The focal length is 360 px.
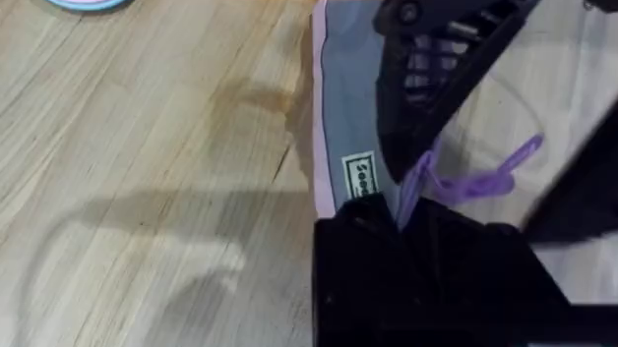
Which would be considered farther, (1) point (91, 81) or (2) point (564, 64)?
(2) point (564, 64)

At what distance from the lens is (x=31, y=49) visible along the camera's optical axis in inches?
9.56

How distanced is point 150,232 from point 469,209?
240mm

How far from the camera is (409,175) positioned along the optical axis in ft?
0.589

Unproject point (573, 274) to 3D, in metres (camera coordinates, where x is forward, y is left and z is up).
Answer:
(0.298, -0.219, -0.084)

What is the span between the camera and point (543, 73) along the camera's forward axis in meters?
0.336

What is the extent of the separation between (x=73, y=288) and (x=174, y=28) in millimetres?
191

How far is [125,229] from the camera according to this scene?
231mm

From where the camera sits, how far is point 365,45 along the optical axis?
8.03 inches

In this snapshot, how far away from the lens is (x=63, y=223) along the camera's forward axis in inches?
8.84

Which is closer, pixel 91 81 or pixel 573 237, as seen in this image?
pixel 573 237

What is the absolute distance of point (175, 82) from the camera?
259mm

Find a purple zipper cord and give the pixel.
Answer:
(476, 182)

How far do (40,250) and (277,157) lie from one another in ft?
0.525

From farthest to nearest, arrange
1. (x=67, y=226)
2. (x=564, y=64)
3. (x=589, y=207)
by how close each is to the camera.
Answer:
(x=564, y=64) > (x=67, y=226) > (x=589, y=207)

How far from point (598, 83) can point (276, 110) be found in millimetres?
316

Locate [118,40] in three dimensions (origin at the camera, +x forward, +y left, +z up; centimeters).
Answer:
(25.7, 13.7, 9.5)

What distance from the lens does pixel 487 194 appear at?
29.6cm
